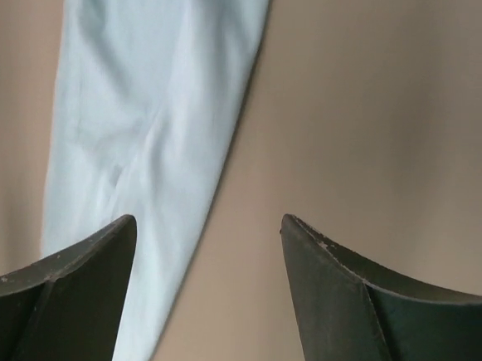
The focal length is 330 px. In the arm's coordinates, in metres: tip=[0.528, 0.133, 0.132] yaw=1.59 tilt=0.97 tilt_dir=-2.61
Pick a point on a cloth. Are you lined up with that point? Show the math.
Cloth: at (160, 47)
Where the gripper would land, going straight down: (296, 195)
Offset right in the picture ≈ -0.131 m
Offset up in the picture ≈ 0.127 m
Picture right, in the arm's axes = (cos(yaw), sin(yaw)) = (cos(1.59), sin(1.59)) = (-0.019, 1.000)
Picture up, in the arm's axes = (-sin(yaw), cos(yaw)) = (-1.000, -0.019)
Move = offset right × picture right + offset up × picture up = -0.131 × (-0.019, 1.000) + 0.127 × (-1.000, -0.019) = (-0.125, -0.133) m
New position = tip + move = (0.528, 0.133) + (-0.125, -0.133) = (0.403, 0.000) m
Length of the move = √((-0.125)² + (-0.133)²) = 0.183 m
Lined up (within 0.02 m)? 0.183 ≥ 0.02, so no
